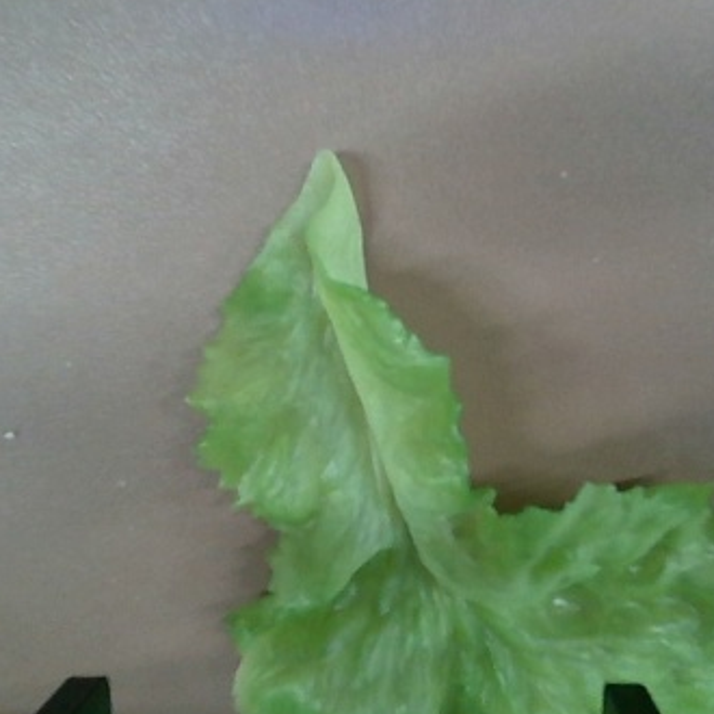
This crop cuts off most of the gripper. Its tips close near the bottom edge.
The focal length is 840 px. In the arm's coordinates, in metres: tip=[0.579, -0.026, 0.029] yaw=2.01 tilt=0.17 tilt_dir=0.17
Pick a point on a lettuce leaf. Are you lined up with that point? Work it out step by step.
Lettuce leaf: at (435, 619)
Spot straight below the gripper: (371, 650)
Offset right in the picture ≈ 0.014 m
Offset up in the picture ≈ 0.006 m
Picture right, in the arm's axes = (cos(yaw), sin(yaw)) = (cos(2.01), sin(2.01)) = (-0.425, 0.905)
Picture up, in the arm's axes = (-sin(yaw), cos(yaw)) = (-0.905, -0.425)
Move = offset right × picture right + offset up × picture up = 0.014 × (-0.425, 0.905) + 0.006 × (-0.905, -0.425) = (-0.011, 0.010) m
Goal = tip + move = (0.579, -0.026) + (-0.011, 0.010) = (0.568, -0.016) m
Distance to move = √((-0.011)² + 0.010²) = 0.015 m
Lined up (within 0.02 m)? 0.015 < 0.02, so yes
